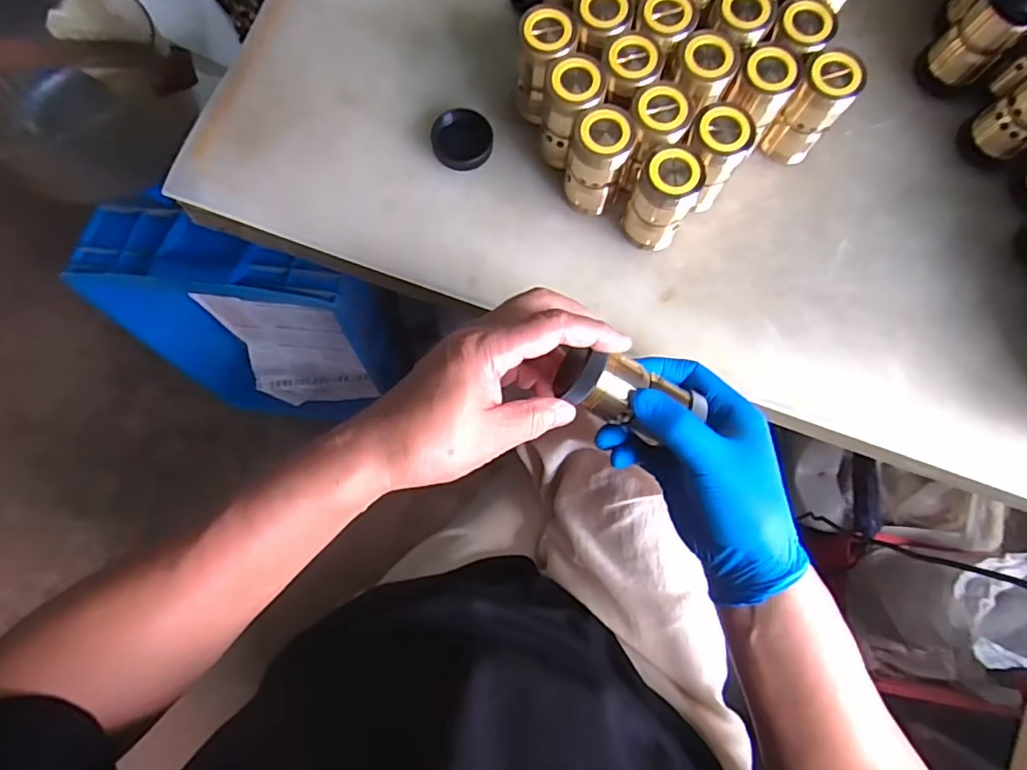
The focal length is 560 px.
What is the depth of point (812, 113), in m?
0.375
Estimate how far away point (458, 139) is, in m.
0.409
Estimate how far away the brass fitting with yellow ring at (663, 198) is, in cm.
37.9
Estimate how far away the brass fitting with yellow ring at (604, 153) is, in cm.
38.5
